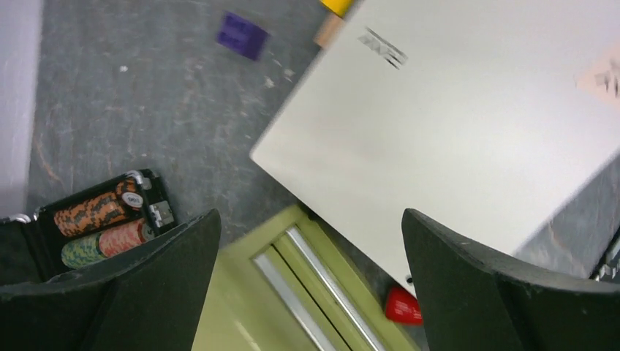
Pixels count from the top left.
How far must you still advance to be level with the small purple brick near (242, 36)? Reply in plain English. The along-axis distance from the fingertips to the small purple brick near (242, 36) works out to 219 mm.
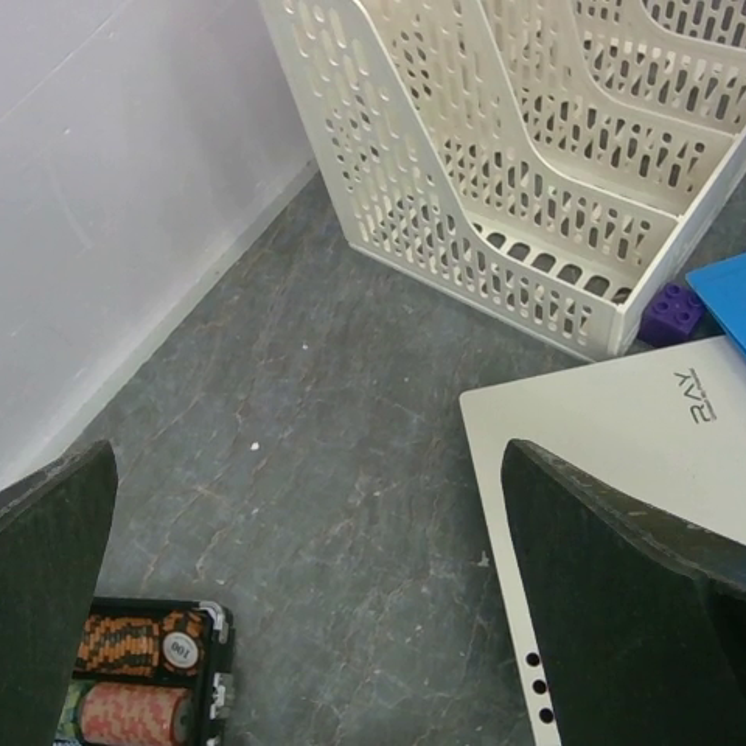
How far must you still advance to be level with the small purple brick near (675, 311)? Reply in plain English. The along-axis distance from the fingertips to the small purple brick near (675, 311) works out to 252 mm.
